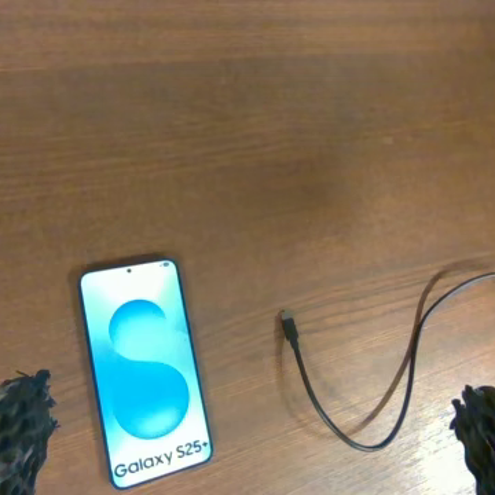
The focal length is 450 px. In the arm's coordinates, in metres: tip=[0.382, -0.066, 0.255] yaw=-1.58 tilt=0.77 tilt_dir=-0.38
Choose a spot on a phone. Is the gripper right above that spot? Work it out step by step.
Phone: at (145, 370)
Spot straight below the gripper: (146, 372)
Gap right in the image ~ -0.001 m
Gap up in the image ~ 0.002 m
Image right, in the arm's axes = (cos(yaw), sin(yaw)) = (cos(-1.58), sin(-1.58)) = (-0.009, -1.000)
Image up, in the arm's axes = (-sin(yaw), cos(yaw)) = (1.000, -0.009)
Move = gap right * image right + gap up * image up = -0.001 * (-0.009, -1.000) + 0.002 * (1.000, -0.009) = (0.002, 0.001) m
Goal = tip + move = (0.382, -0.066) + (0.002, 0.001) = (0.384, -0.065) m
Length of the move = sqrt(0.002**2 + 0.001**2) = 0.002 m
Lined up (within 0.02 m)? 0.002 < 0.02, so yes
